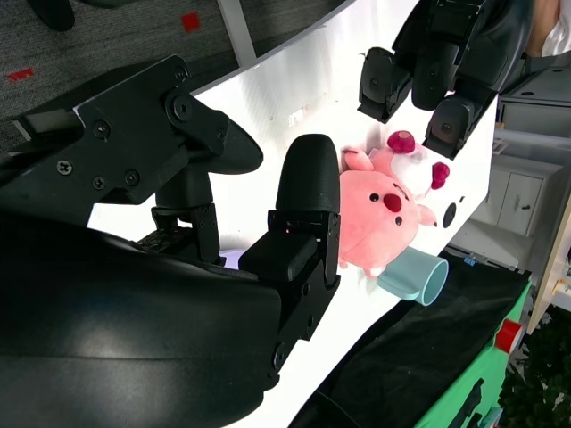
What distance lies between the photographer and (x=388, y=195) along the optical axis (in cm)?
40.9

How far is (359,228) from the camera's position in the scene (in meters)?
0.414

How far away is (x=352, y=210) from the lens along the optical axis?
1.363 feet
